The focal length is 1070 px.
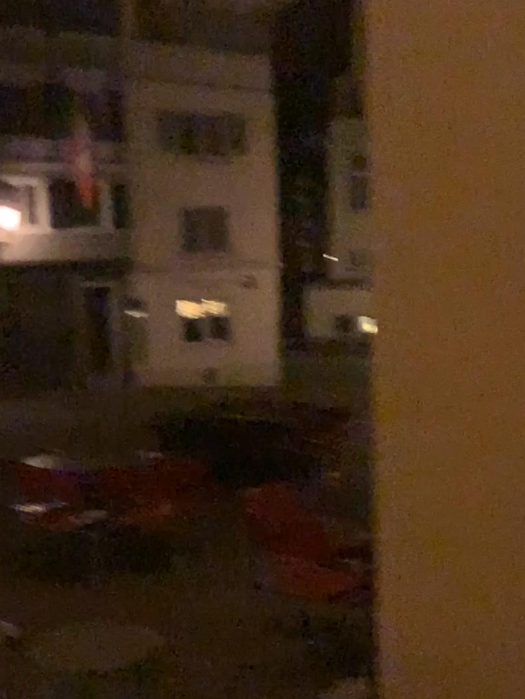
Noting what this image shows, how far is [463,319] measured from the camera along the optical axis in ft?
9.75

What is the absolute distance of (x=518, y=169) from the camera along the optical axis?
2790mm

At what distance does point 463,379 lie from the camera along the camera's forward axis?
2987 mm

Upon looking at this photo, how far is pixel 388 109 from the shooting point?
3053mm

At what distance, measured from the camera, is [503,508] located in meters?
2.91

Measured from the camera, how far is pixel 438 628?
10.3 ft

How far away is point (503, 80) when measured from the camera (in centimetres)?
280
